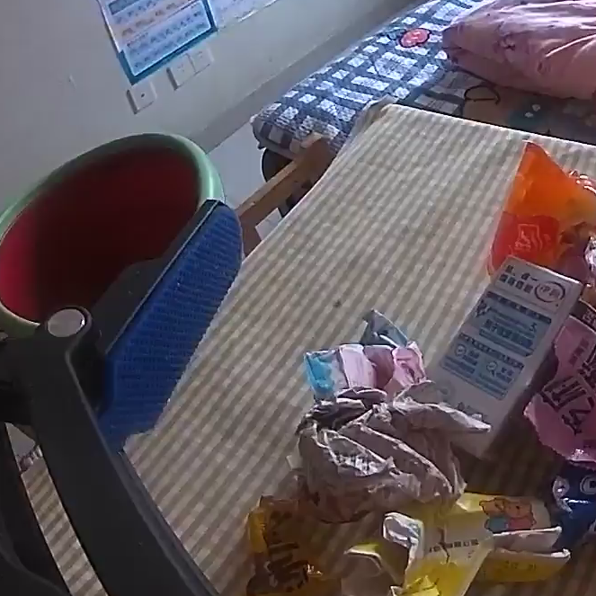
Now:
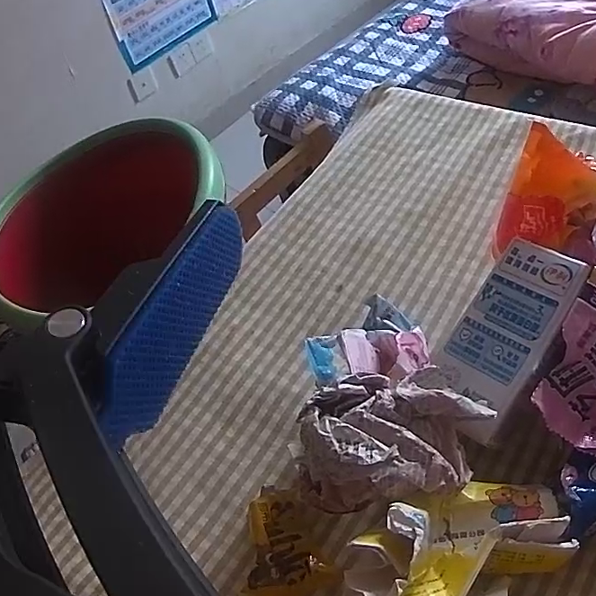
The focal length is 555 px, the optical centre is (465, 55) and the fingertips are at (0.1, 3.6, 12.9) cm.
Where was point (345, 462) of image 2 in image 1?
[342, 473]
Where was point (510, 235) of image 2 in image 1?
[504, 252]
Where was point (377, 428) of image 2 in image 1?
[373, 441]
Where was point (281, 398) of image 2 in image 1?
[280, 411]
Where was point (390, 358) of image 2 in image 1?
[387, 373]
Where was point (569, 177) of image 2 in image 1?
[563, 196]
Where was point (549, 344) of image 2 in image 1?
[542, 360]
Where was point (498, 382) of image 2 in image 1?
[492, 396]
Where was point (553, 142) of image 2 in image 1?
[547, 162]
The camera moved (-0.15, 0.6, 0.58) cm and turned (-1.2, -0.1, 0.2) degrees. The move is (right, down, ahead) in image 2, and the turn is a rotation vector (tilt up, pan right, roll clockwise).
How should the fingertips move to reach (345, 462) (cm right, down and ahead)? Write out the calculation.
Same point in image 1: (342, 473)
Lens distortion: too large to triangulate
Depth by eye ≈ 17.6 cm
Right of the camera ≈ -4.9 cm
Down from the camera ≈ 16.5 cm
From the fingertips = (right, down, depth) - fingertips = (-4.9, 16.5, 17.6) - (0.1, 3.6, 12.9) = (-5.0, 12.9, 4.7) cm
Would the fingertips close on that exact spot? no
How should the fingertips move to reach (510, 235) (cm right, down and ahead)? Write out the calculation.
Same point in image 1: (504, 252)
Lens distortion: small
Without the rotation = (504, 252) rotated by (1.2, 0.1, -0.2) degrees = (505, 239)
Disparity in x = 505 - 510 = -5 px, too small to triangulate
Depth by eye ≈ 32.9 cm
Right of the camera ≈ 2.7 cm
Down from the camera ≈ 11.1 cm
From the fingertips = (right, down, depth) - fingertips = (2.7, 11.1, 32.9) - (0.1, 3.6, 12.9) = (2.6, 7.5, 20.0) cm
Would the fingertips close on that exact spot? no
